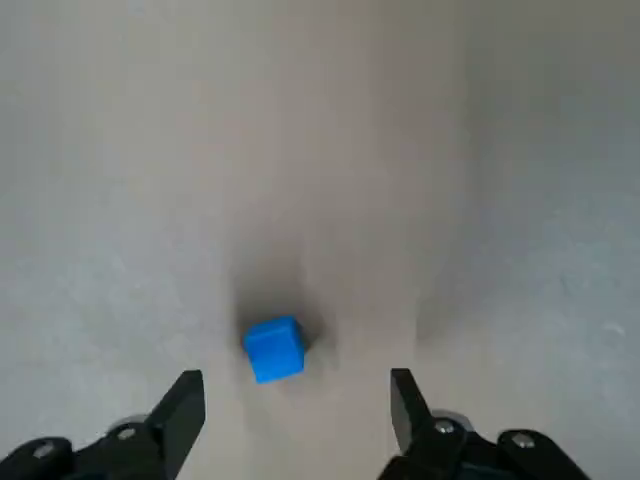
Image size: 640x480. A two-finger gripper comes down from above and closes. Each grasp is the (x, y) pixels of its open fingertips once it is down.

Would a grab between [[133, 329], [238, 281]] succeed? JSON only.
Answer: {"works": false, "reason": "misses"}

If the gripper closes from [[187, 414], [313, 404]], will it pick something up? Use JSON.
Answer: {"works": false, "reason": "misses"}

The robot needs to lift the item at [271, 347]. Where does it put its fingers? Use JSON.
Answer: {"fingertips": [[227, 358], [325, 332]]}

